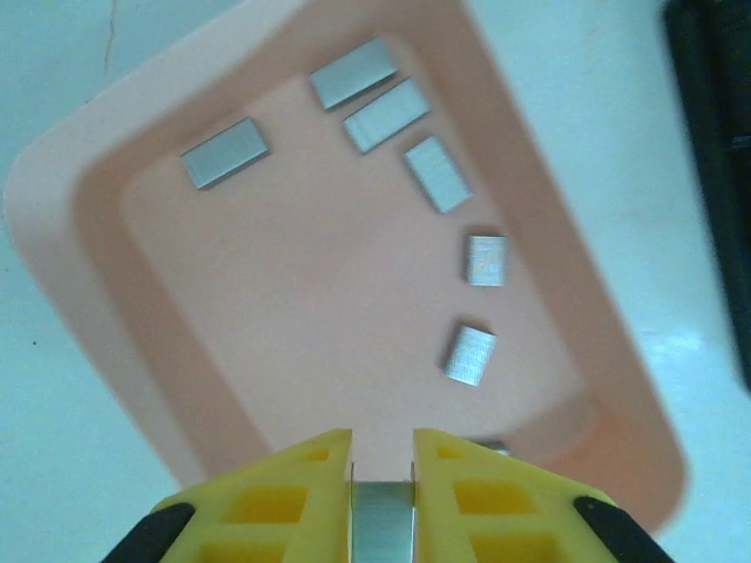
Prompt: Tell me the distance from the viewpoint to the grey strip near (232, 149). Round it. Don't use digits.
Response: fifteen centimetres

Prompt: The grey strip near (232, 149) — real length? Round it. Don't use digits.
Response: three centimetres

Prompt: Compared to 2.3 centimetres, is the grey strip near (232, 149) wider?
Response: no

